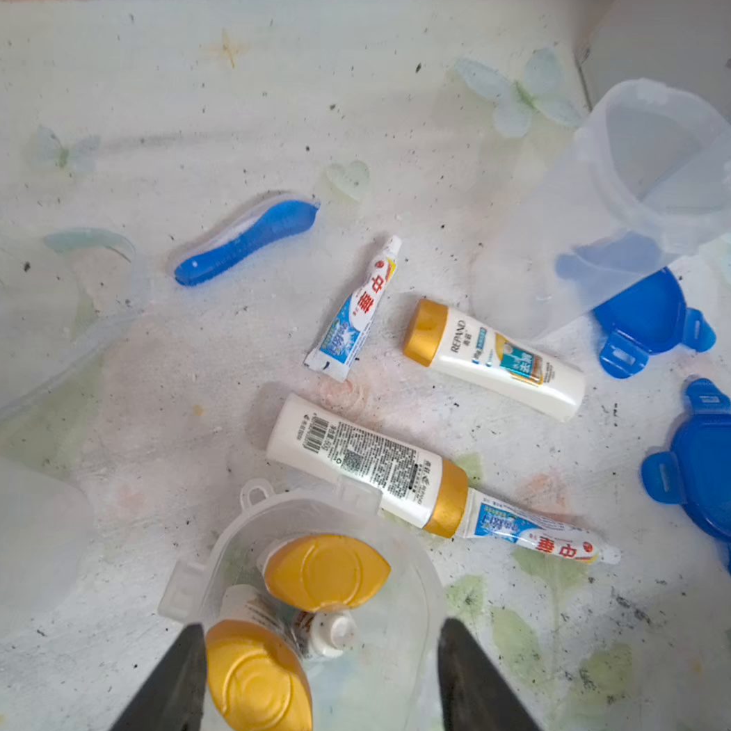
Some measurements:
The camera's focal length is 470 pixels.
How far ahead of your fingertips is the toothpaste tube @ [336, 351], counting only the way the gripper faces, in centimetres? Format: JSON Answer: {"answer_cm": 20.9}
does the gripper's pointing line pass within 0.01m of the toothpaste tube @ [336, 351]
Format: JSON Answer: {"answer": false}
